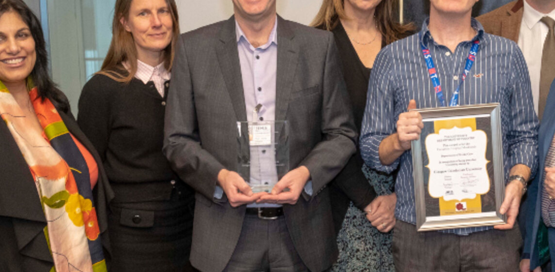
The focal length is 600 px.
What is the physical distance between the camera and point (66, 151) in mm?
2321

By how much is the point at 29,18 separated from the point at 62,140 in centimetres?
46

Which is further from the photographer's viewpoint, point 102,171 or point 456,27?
point 102,171

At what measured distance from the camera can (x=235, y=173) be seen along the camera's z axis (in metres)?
2.11

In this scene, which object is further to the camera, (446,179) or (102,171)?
(102,171)

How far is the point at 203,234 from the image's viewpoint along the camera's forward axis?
2273 mm

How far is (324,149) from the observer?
87.6 inches

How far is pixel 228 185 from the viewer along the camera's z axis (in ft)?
6.87

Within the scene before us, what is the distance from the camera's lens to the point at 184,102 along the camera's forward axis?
2280 millimetres

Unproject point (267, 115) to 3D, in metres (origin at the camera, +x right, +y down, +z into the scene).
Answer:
(-0.03, -0.08, 2.24)

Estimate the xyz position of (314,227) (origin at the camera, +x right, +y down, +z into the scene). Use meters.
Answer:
(0.14, 0.34, 2.27)

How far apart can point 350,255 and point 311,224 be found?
1.44 feet

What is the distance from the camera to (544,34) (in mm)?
2563

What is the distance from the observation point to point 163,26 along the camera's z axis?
2665mm

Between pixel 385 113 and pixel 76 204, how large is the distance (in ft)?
3.83

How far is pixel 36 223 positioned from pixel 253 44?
98cm

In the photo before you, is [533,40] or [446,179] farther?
[533,40]

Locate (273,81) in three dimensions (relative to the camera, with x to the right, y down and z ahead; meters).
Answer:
(-0.01, -0.20, 2.26)

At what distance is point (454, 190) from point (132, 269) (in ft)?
4.56

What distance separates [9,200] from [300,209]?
38.1 inches

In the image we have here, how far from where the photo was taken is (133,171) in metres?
2.57
